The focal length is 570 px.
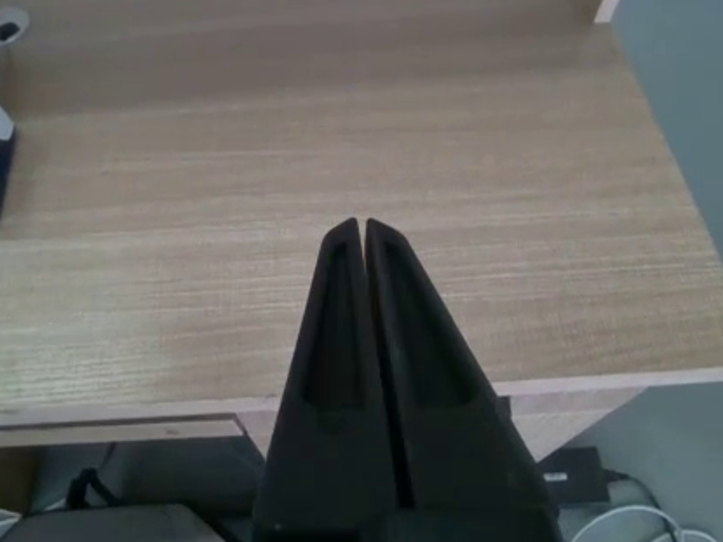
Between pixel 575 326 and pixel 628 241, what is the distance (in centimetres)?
8.2

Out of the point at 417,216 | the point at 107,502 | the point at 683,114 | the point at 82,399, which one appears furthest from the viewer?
the point at 683,114

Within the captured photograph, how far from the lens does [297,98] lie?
0.474m

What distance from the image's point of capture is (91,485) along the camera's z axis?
3.228ft

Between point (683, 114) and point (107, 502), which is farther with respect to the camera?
point (683, 114)

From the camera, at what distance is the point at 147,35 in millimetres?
506

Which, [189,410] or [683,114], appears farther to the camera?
[683,114]

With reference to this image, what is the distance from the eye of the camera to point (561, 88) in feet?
1.604

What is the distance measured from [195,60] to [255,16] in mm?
74

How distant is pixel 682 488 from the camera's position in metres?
1.081

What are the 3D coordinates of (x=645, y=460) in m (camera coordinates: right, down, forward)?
(0.521, 0.351, 1.099)

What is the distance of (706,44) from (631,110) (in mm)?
1402

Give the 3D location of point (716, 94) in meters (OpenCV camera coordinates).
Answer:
(0.894, -0.446, 1.516)

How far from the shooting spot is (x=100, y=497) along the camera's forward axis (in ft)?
3.207

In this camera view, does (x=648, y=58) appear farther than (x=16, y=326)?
Yes

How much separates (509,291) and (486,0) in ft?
0.974

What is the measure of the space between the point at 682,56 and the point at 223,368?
5.418ft

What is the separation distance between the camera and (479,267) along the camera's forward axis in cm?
40.8

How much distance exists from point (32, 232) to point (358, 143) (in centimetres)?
25.7

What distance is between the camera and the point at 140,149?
1.457ft

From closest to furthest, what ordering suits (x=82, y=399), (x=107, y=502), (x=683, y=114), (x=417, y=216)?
1. (x=82, y=399)
2. (x=417, y=216)
3. (x=107, y=502)
4. (x=683, y=114)

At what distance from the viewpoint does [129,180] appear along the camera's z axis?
1.411 ft

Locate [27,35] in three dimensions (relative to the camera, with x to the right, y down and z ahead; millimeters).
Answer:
(-310, -219, 502)
